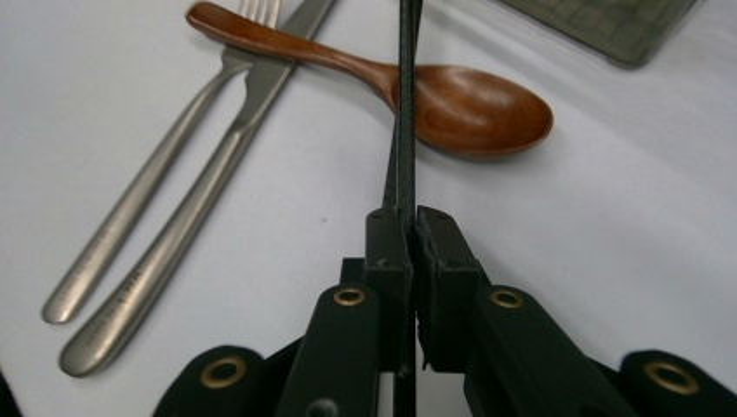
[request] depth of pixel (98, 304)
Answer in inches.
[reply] 5.6 inches.
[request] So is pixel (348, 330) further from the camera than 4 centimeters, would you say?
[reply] Yes.
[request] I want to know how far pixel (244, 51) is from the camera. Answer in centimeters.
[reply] 19.0 centimeters.
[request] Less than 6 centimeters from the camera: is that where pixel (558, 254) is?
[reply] No.
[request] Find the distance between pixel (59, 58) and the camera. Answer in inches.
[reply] 8.1 inches.
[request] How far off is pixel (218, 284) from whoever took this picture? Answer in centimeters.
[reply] 14.2 centimeters.
